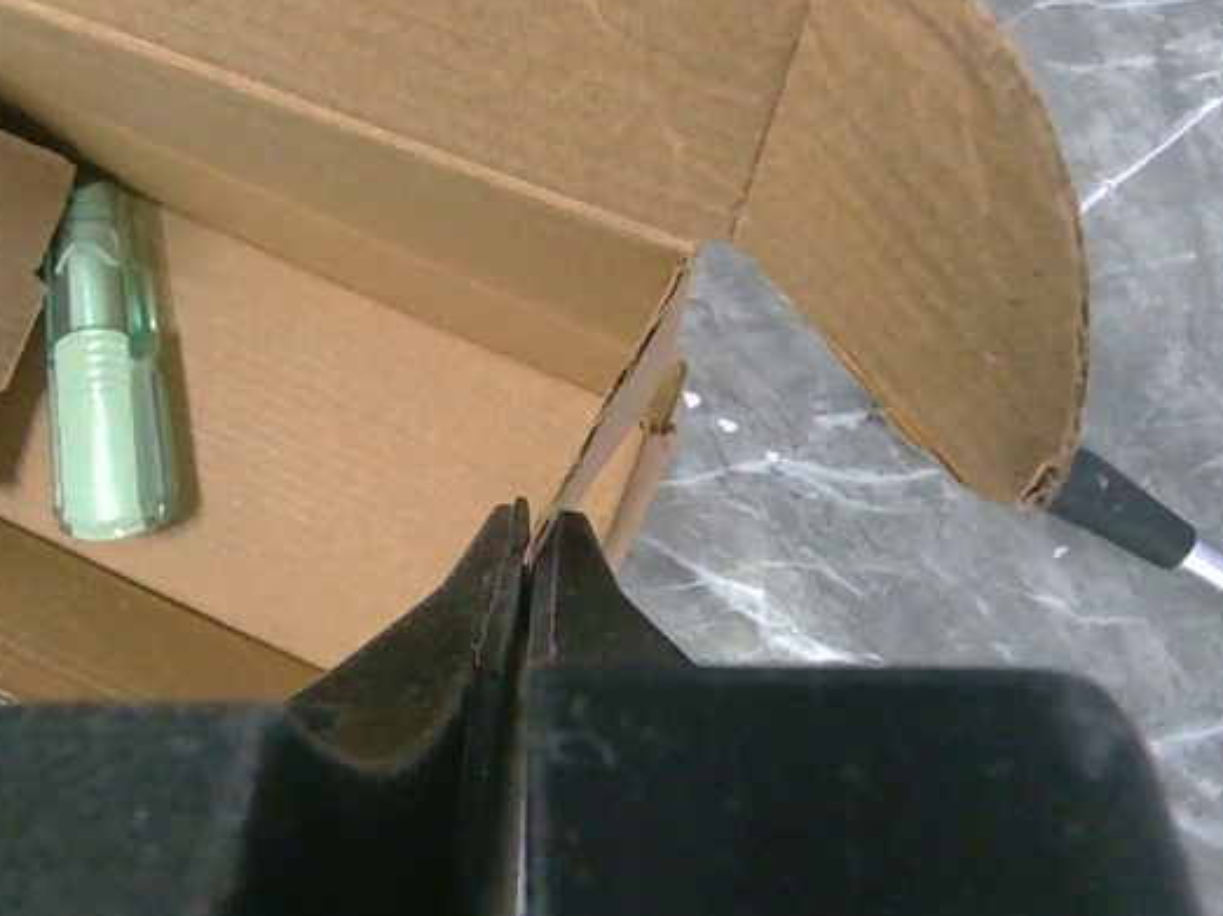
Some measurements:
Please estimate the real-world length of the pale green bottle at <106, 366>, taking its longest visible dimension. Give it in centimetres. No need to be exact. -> The longest visible dimension of the pale green bottle at <106, 366> is 8 cm.
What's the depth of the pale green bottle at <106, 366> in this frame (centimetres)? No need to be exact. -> In this image, the depth of the pale green bottle at <106, 366> is roughly 23 cm.
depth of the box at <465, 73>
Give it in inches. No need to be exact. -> The box at <465, 73> lies at roughly 4 in from the camera.
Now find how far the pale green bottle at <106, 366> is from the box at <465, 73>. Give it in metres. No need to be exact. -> The box at <465, 73> and the pale green bottle at <106, 366> are 0.17 m apart.
